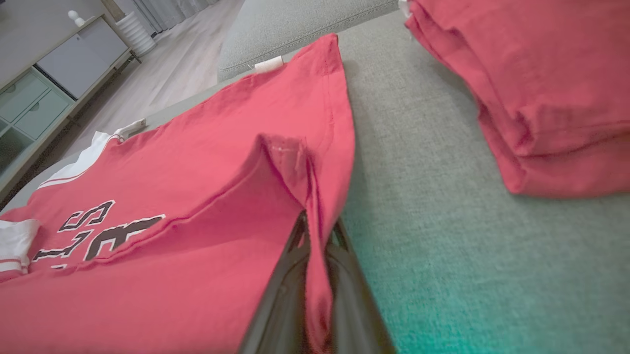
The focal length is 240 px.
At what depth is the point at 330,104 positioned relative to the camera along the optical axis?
0.529ft

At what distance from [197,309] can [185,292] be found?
0.01m

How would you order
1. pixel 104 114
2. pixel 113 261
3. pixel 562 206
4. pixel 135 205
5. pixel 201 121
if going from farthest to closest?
pixel 104 114 > pixel 201 121 > pixel 135 205 > pixel 113 261 > pixel 562 206

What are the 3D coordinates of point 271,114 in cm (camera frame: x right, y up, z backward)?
(-3.4, 6.3, -18.7)

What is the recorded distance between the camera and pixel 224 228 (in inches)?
5.13

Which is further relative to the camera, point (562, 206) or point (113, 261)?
point (113, 261)

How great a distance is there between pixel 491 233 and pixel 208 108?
0.796ft

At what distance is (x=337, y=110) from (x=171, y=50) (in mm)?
2879

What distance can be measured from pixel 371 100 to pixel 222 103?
14.1 centimetres

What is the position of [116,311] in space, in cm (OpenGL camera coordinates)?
(-10.9, -6.3, -12.8)

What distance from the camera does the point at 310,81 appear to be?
0.19 m

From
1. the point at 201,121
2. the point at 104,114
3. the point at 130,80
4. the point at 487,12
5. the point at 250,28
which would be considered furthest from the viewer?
the point at 130,80

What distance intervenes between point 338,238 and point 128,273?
137 millimetres

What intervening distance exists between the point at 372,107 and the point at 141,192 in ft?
0.63

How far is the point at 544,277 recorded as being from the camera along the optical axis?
8.7cm

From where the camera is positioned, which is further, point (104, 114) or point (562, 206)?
point (104, 114)

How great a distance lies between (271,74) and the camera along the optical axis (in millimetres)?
218

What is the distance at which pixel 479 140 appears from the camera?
0.12m

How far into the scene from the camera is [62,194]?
261mm

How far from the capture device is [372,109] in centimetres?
16.5

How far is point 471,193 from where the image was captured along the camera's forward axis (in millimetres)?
112

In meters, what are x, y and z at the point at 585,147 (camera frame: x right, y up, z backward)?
(0.109, 0.020, -0.092)

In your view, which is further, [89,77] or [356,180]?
[89,77]
